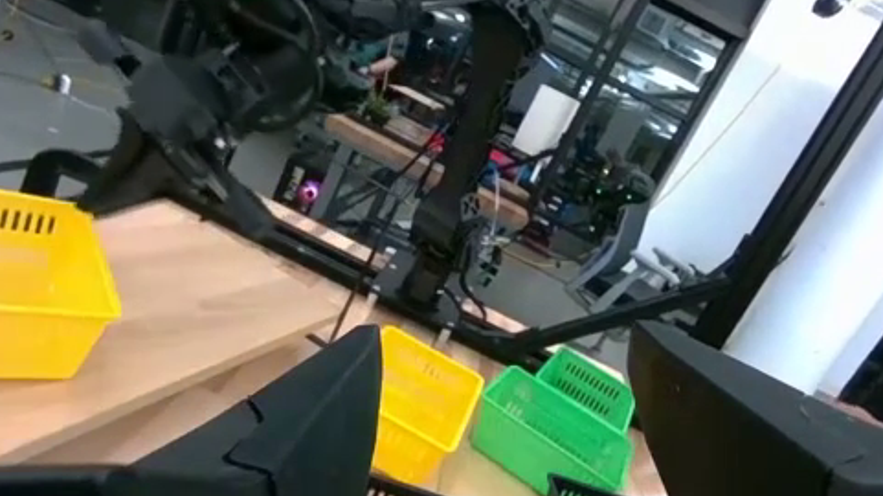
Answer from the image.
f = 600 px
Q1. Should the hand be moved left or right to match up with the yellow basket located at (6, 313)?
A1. It's left for the yellow basket located at (6, 313).

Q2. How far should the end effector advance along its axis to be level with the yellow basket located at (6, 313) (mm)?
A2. Still 177 mm.

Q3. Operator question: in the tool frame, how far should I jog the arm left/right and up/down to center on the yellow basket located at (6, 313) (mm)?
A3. The gripper should go 241 mm to the left and 81 mm down.

